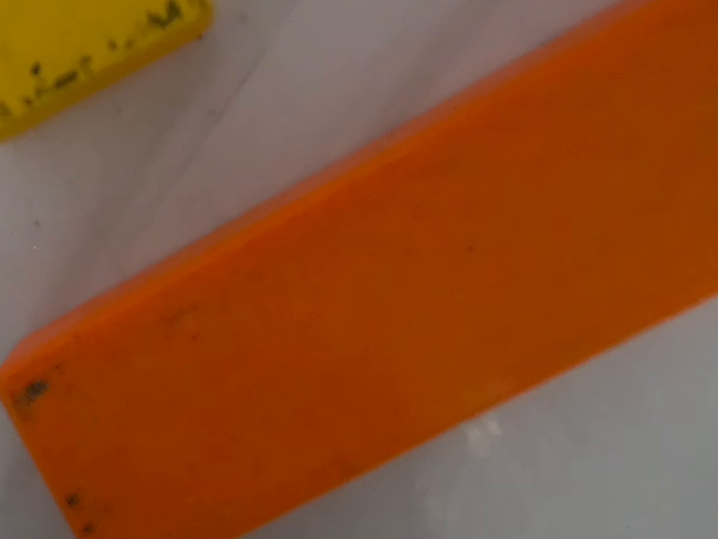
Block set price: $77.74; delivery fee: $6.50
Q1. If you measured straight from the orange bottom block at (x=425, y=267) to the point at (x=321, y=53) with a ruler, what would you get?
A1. 1.1 inches.

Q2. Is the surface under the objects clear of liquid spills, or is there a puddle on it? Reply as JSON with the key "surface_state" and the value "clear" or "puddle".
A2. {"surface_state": "clear"}

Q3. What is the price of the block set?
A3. $77.74

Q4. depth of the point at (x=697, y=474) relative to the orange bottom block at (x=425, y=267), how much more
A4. 1.0 inches.

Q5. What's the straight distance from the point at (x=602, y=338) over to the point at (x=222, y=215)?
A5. 1.8 inches.

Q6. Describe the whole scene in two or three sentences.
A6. A long orange block lies at a slant across a pale, slightly shiny surface, with a few dark scuffs near its left end. Part of a yellow object with worn, dark marks along its edge shows in the top left corner.

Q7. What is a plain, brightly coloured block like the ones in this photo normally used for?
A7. Building or stacking, often as a toy

